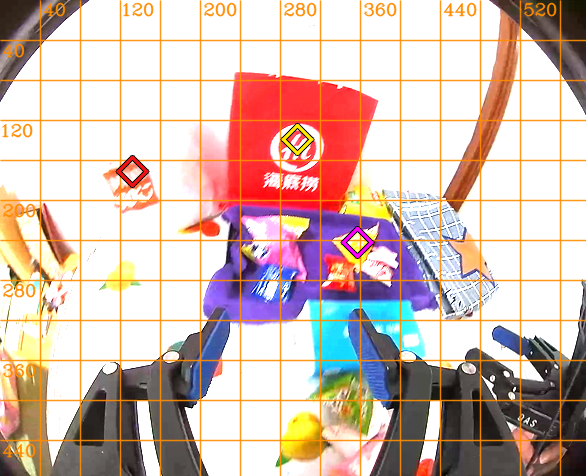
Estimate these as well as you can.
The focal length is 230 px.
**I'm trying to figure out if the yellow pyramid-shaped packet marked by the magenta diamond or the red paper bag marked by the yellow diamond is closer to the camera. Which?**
The red paper bag sits closer.

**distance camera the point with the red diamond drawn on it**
Its depth is about 251 millimetres.

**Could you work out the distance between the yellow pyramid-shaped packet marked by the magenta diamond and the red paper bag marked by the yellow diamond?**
It's about 197 millimetres.

